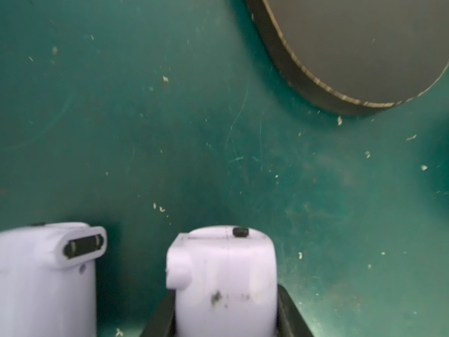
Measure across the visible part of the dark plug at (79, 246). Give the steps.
Actual size ≈ 1.6 cm
Edge pixels: (63, 251), (103, 240)
Size in pixels = sqrt((103 - 63)^2 + (251 - 240)^2) = 41 px
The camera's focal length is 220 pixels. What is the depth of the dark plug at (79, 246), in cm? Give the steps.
Depth = focal length * actual size / size in pixels = 220 * 1.6 / 41 = 8.6 cm
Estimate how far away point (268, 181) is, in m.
0.127
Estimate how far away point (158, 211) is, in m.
0.117
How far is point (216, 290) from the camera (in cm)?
7.1
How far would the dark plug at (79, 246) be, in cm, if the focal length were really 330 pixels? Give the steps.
Depth = focal length * actual size / size in pixels = 330 * 1.6 / 41 = 12.9 cm
